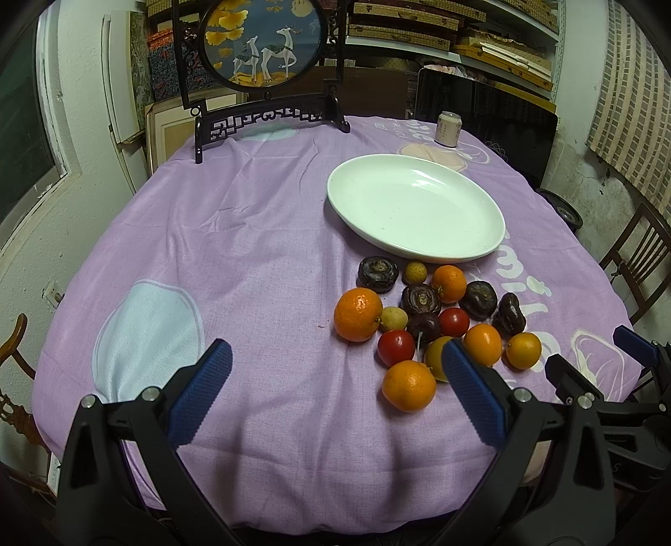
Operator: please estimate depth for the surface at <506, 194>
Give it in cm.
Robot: 42.2 centimeters
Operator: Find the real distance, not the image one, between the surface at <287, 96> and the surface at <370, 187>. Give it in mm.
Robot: 384 millimeters
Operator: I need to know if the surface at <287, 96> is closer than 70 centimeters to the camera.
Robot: yes
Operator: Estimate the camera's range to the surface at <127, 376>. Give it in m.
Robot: 0.163 meters
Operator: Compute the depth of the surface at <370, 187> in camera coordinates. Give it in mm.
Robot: 385 millimeters
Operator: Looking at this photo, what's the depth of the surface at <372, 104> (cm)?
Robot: 113.8 centimeters
